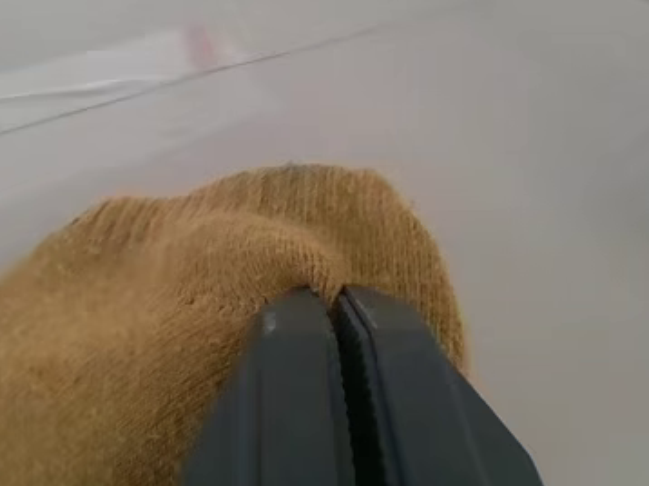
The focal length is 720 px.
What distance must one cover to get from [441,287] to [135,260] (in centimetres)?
5.1

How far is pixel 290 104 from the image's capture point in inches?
8.99

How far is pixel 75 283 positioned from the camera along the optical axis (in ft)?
0.376

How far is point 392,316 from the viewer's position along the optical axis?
84 mm

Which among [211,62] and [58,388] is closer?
[58,388]

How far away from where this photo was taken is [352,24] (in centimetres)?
28.2

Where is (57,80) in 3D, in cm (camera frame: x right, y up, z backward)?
(-8.4, 5.1, -21.7)

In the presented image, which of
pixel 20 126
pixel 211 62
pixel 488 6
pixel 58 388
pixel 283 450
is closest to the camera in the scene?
pixel 283 450

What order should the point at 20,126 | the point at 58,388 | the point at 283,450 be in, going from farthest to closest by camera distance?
1. the point at 20,126
2. the point at 58,388
3. the point at 283,450

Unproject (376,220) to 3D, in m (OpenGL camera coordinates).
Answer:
(0.008, 0.004, -0.117)

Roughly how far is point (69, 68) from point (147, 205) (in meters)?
0.122

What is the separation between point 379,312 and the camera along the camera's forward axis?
0.084m

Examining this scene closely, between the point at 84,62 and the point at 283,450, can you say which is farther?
the point at 84,62

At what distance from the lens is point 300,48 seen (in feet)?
0.851

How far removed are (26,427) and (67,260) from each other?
4.3 centimetres

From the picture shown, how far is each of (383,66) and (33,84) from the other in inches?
4.72

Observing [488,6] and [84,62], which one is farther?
[488,6]

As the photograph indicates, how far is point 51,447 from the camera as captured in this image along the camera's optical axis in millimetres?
84

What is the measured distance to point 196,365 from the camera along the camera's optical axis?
95 mm

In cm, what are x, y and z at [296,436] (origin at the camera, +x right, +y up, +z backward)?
(-0.3, -1.8, -6.5)

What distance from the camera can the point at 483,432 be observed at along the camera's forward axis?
0.225ft

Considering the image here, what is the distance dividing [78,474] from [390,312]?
4.2 cm
